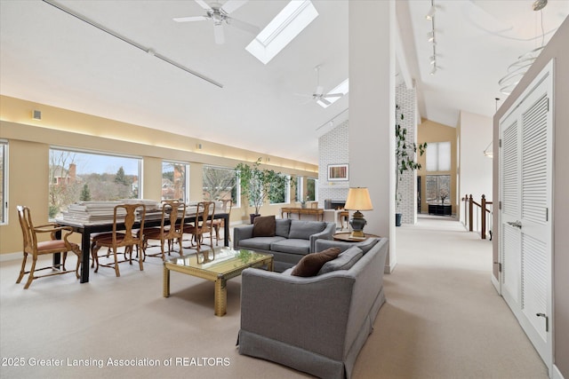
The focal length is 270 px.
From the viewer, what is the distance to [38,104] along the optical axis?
4.88 metres

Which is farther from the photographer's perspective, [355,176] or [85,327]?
[355,176]

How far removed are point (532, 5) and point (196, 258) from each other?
5449 mm

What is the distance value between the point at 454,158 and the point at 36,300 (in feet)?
47.9

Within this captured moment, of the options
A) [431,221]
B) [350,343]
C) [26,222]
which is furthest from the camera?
[431,221]

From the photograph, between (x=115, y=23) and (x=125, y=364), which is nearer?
(x=125, y=364)

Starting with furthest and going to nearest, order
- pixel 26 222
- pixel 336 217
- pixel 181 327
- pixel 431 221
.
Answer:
pixel 431 221, pixel 336 217, pixel 26 222, pixel 181 327

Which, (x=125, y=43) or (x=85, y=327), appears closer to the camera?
(x=85, y=327)

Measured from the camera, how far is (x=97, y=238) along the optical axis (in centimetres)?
395

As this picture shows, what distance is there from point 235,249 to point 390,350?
2.56m

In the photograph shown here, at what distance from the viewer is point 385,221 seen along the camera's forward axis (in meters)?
3.98

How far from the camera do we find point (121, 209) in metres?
4.10

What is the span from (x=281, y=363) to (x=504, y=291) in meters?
2.72

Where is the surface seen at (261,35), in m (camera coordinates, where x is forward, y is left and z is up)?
(5.42, 0.45, 3.06)

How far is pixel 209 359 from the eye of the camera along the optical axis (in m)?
1.98

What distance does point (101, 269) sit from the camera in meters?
4.15

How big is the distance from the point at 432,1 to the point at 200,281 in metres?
5.82

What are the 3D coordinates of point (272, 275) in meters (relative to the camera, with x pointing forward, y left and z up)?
(1.99, 0.09, -0.63)

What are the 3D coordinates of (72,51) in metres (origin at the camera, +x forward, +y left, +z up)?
(4.14, 3.22, 2.09)

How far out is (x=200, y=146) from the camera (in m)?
8.14

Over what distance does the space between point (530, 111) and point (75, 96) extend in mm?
6572

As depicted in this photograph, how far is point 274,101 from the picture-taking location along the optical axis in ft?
24.1

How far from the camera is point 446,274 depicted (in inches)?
156
